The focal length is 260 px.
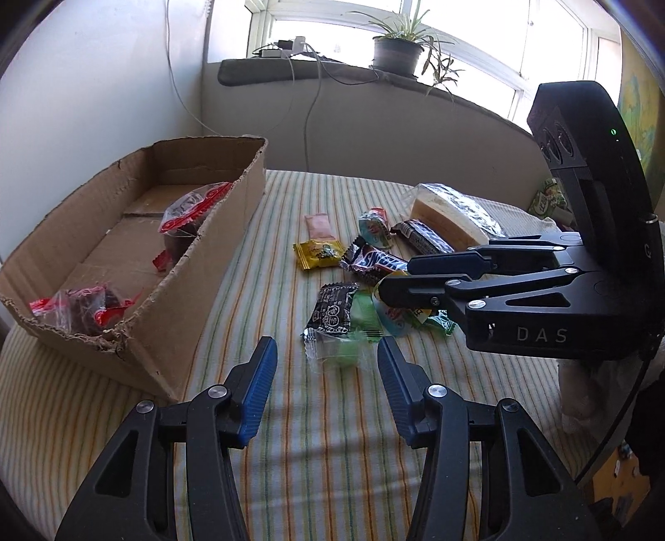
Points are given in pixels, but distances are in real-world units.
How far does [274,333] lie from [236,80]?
0.651 m

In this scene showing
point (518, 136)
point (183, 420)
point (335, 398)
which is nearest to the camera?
point (183, 420)

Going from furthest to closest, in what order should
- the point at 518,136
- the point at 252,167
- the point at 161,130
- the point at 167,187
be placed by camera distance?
the point at 518,136, the point at 161,130, the point at 167,187, the point at 252,167

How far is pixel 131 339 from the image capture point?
0.068 metres

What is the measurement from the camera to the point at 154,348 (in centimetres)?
8.1

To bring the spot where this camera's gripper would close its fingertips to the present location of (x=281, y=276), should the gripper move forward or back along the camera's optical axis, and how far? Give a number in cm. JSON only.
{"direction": "forward", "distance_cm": 5.5}

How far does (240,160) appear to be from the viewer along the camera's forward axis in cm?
25.8

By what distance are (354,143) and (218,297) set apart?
0.598 meters

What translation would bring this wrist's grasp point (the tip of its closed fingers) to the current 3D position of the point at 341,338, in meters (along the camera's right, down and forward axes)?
(0.007, -0.001, 0.002)

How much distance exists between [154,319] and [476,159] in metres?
0.866

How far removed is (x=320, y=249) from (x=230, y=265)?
71mm

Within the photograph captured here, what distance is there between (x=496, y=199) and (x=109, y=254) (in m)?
1.023

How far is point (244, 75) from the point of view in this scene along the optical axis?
0.468 m

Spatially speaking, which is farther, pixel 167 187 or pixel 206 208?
pixel 167 187

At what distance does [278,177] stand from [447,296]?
0.886ft

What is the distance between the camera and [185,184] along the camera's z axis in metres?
0.271

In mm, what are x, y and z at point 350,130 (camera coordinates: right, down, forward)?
(62, -377, 587)

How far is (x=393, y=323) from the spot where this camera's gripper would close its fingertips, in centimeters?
5.3

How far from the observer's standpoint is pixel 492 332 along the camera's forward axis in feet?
0.247

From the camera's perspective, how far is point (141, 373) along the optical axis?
0.077 meters

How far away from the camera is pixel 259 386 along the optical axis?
0.087 metres

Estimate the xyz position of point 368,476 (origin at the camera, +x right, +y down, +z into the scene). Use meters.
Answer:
(0.019, 0.095, 0.093)

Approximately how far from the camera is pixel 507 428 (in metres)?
0.050

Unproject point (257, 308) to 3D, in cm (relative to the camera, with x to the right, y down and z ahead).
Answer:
(-4.5, 2.1, 15.9)

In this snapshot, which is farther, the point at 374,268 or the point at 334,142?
the point at 334,142

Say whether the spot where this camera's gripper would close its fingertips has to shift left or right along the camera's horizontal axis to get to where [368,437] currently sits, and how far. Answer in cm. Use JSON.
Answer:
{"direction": "right", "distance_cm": 2.1}

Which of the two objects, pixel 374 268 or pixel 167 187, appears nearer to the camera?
pixel 374 268
